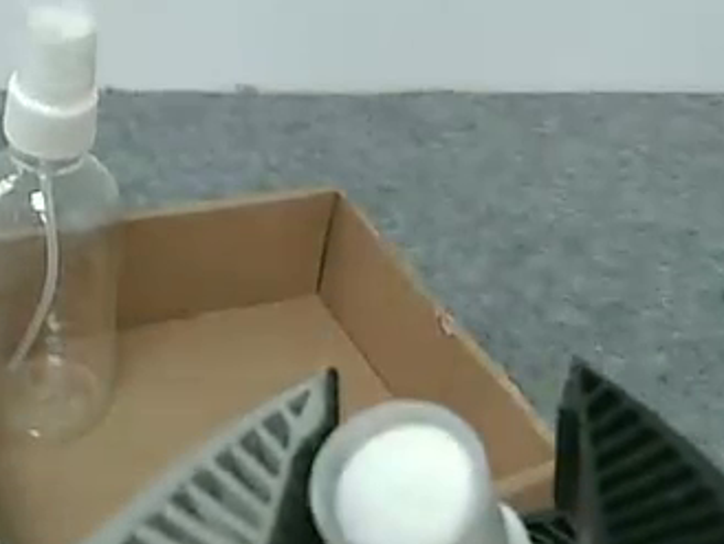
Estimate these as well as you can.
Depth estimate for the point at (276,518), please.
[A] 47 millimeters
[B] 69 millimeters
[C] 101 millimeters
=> [C]
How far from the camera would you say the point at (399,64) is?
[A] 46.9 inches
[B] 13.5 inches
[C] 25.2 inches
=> [C]
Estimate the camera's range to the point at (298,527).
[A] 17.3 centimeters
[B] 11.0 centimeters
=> [B]
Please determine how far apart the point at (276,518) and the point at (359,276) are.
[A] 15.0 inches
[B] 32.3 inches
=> [A]
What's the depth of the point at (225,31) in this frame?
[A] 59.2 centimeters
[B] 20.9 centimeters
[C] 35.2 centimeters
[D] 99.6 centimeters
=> [A]
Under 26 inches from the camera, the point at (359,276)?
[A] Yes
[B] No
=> [A]
